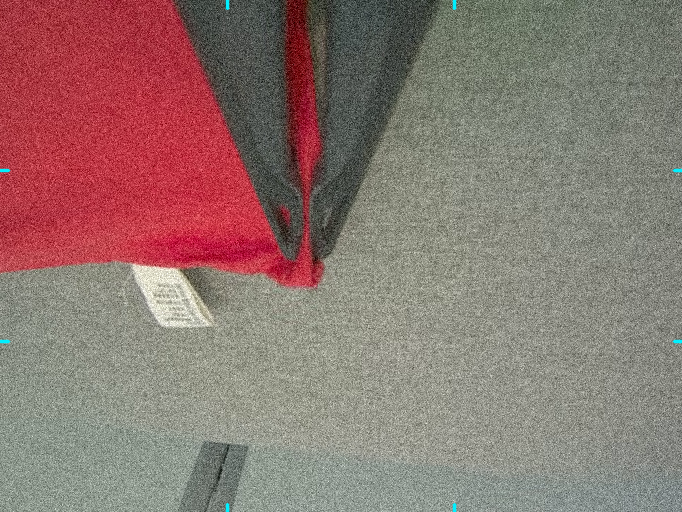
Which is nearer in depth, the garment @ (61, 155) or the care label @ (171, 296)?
The garment.
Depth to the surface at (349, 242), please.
117 mm.
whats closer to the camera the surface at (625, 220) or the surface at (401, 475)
The surface at (625, 220).
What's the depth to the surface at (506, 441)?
196 mm.
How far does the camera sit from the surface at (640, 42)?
81 mm.
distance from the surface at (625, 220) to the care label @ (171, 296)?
155 mm.
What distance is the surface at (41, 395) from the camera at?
214 mm.
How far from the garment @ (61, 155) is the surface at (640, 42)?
159 mm.
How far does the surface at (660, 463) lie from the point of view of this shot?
206 mm.
